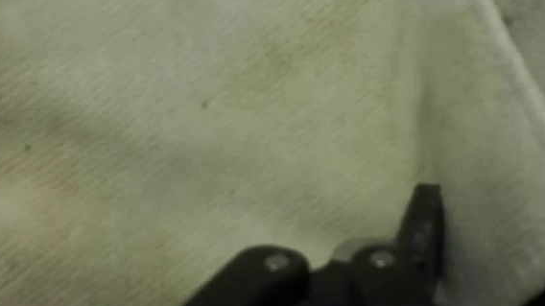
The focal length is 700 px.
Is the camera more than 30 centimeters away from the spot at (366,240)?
no
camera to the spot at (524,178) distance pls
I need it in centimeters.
15.0 centimeters
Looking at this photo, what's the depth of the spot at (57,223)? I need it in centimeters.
18.0 centimeters
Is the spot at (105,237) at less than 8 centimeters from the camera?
no
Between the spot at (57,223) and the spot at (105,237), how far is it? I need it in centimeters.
1.2 centimeters
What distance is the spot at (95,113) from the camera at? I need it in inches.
7.1 inches
